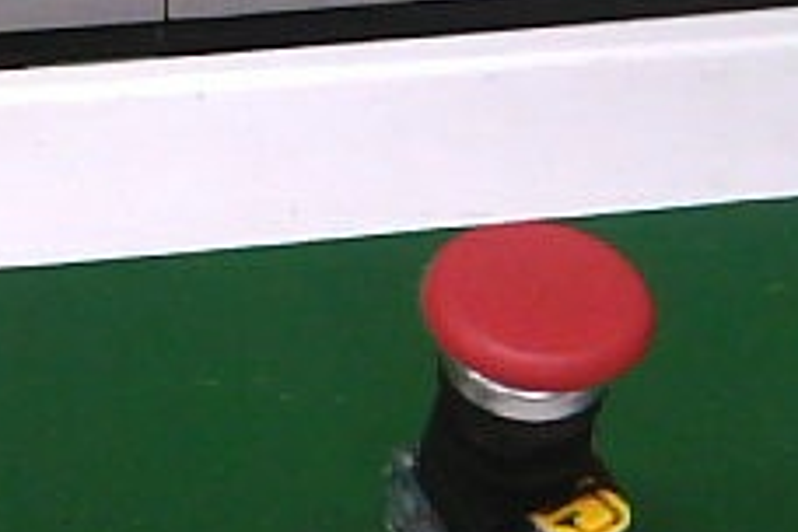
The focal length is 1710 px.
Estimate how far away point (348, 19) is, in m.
0.575
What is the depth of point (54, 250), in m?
0.495
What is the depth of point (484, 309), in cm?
27.3
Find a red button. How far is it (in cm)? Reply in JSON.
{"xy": [540, 306], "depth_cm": 27.4}
